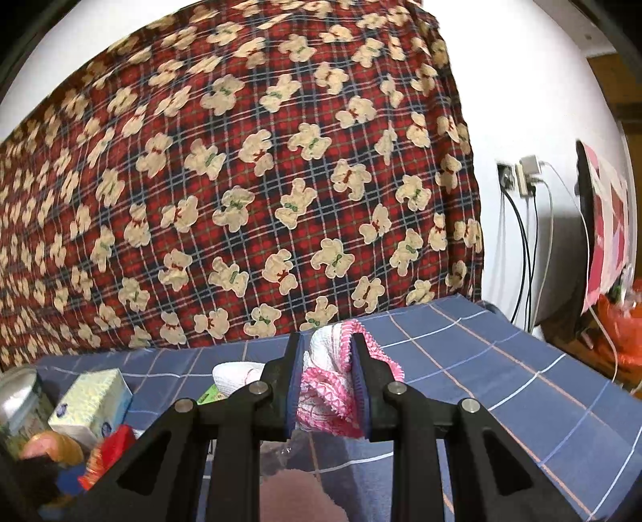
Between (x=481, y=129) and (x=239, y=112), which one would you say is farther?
(x=481, y=129)

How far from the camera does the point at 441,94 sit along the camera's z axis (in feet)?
1.189

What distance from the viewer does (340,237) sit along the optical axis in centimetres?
42.7

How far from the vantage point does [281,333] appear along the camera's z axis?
1.492ft

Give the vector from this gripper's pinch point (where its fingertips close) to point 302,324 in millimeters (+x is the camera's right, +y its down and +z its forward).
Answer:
(-42, 53, 329)

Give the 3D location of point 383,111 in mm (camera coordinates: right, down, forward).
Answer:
(110, -306, 371)

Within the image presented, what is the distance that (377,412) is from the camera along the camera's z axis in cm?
6.9

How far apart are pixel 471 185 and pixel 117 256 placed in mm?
707

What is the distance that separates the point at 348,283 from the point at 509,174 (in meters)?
0.526

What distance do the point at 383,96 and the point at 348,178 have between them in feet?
0.611

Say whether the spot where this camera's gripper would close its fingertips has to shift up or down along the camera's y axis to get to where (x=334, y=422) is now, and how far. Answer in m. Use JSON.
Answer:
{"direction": "down", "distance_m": 0.033}

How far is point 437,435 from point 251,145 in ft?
1.409

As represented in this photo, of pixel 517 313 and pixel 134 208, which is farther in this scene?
pixel 517 313

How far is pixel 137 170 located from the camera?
307 millimetres

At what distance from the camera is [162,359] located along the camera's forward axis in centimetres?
36.5

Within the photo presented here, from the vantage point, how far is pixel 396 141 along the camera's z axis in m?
0.407

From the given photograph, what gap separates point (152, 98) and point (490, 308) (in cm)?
80.5

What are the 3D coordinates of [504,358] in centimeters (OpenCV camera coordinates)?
(24.4, 11.0, 25.3)

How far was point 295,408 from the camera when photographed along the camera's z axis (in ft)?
0.279

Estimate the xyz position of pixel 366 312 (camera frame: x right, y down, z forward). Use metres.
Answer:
(0.082, 0.069, 0.472)

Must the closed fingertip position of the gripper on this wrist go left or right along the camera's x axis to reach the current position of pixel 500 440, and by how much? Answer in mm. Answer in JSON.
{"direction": "right", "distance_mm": 51}

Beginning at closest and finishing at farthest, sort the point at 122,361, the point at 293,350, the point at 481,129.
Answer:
the point at 293,350 → the point at 122,361 → the point at 481,129

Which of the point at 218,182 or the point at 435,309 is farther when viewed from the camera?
the point at 435,309

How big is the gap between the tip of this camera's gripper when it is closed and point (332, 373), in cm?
1.7

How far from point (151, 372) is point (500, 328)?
0.591m

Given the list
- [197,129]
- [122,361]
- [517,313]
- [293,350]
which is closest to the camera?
[293,350]

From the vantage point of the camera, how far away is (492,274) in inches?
20.46
